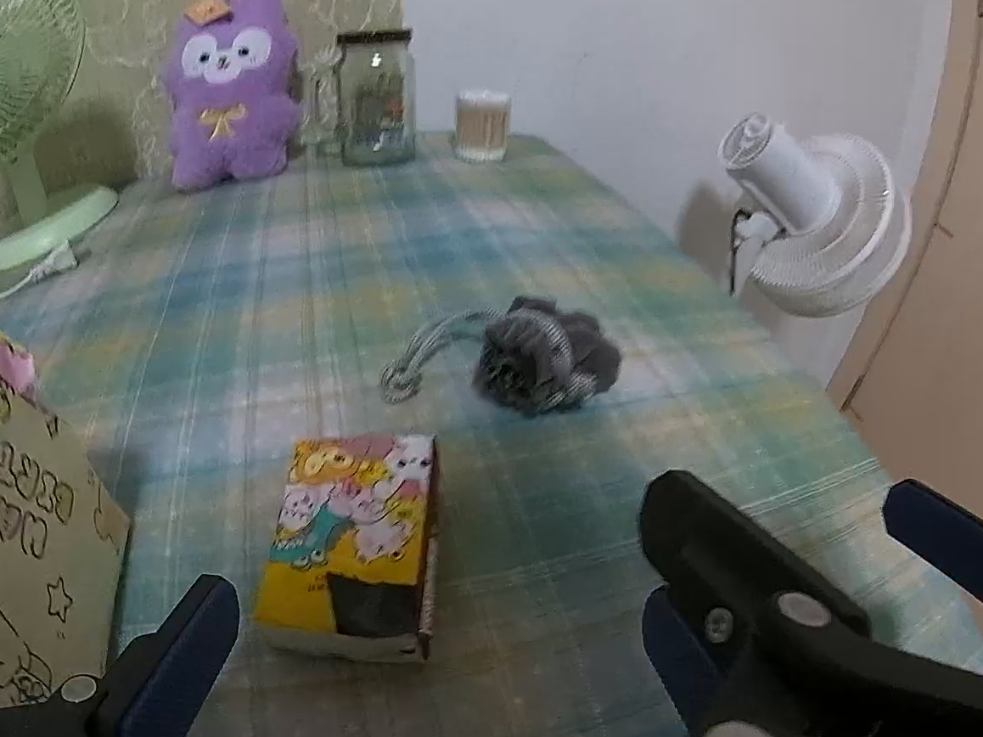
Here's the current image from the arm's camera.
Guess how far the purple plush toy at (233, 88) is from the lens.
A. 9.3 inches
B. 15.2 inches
B
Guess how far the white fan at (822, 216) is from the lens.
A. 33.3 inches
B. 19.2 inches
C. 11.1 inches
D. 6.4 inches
B
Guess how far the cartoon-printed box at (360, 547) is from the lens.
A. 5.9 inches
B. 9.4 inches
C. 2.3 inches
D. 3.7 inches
A
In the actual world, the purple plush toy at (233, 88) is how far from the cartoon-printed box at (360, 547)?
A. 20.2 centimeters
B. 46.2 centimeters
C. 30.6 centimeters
B
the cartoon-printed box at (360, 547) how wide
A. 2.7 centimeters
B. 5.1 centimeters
B
